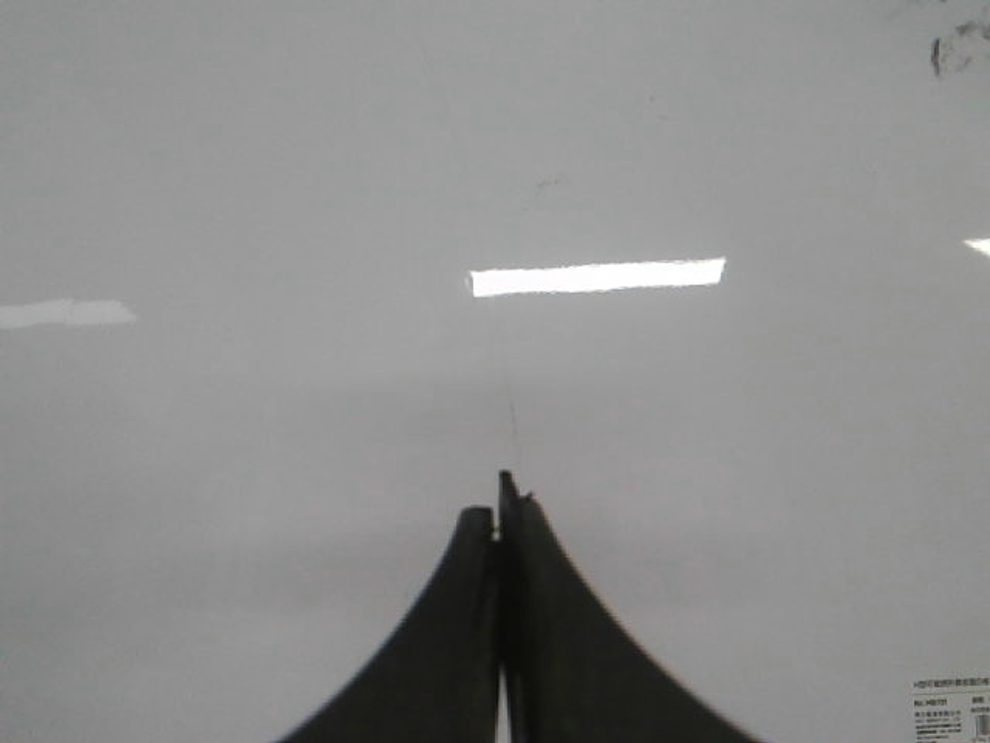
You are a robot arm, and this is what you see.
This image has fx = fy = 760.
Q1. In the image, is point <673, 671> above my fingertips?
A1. No.

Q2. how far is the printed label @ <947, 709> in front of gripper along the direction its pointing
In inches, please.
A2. About 4.7 in.

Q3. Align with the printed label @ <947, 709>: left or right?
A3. Right.

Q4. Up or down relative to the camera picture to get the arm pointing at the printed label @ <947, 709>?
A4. Down.

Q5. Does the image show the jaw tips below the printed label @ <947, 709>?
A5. No.

